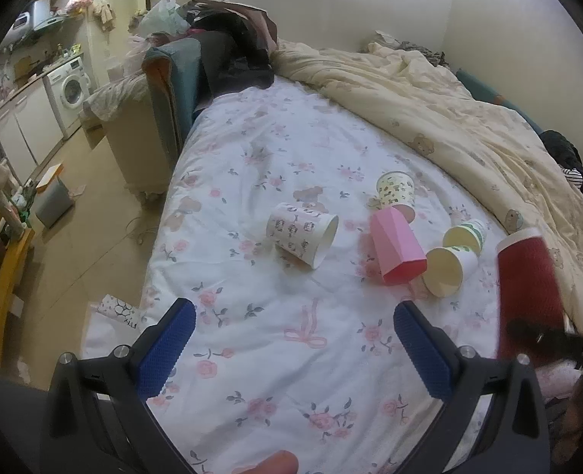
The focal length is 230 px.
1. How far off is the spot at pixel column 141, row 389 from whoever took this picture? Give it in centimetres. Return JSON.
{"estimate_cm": 5.6}
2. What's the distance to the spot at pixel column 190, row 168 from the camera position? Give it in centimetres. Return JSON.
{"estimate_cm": 37.4}
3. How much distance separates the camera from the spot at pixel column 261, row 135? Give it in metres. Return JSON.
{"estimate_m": 0.464}
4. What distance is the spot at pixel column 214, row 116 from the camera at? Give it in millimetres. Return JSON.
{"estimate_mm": 473}
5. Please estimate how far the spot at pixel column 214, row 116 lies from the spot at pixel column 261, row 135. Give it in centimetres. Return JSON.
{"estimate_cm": 13.0}
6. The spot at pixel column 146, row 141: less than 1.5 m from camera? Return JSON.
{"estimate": true}
